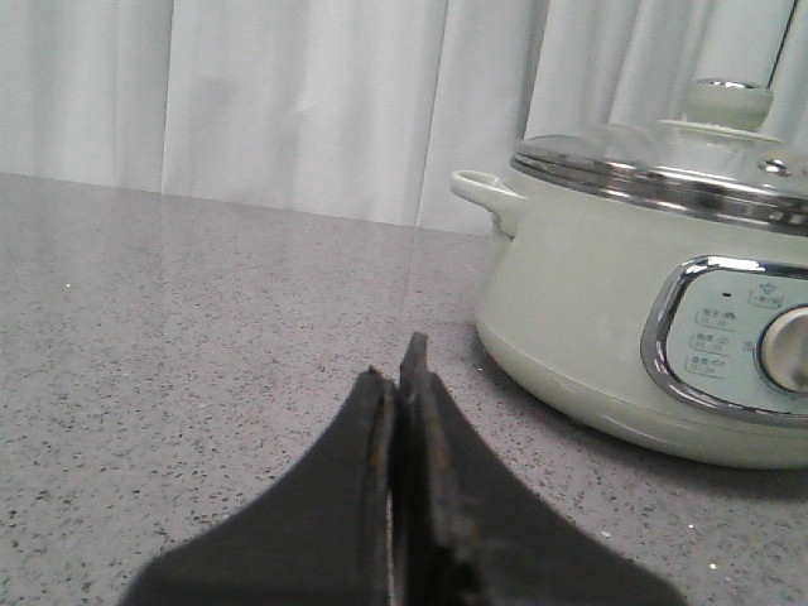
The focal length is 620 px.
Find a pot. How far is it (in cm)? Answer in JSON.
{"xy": [644, 299], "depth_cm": 29.3}
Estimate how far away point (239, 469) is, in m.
0.271
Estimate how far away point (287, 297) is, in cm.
48.2
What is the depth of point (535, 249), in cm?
33.5
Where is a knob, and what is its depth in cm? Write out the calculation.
Pixel: (784, 344)
Endpoints: (784, 313), (784, 388)
Span in the image = 388 - 313 = 75 px
Actual span ~ 3.3 cm
Depth = focal length * actual span / span in the image = 620 * 3.3 / 75 = 27.3 cm
